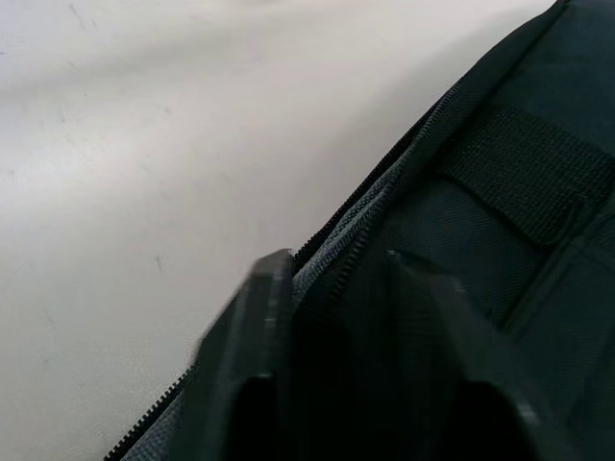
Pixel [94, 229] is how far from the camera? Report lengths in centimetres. approx. 12.1 cm
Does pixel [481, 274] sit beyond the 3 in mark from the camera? yes
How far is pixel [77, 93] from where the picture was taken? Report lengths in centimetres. approx. 14.2 cm
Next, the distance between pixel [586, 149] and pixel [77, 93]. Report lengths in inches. approx. 6.7 in
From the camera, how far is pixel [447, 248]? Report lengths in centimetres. approx. 9.6 cm
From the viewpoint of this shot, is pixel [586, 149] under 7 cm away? no
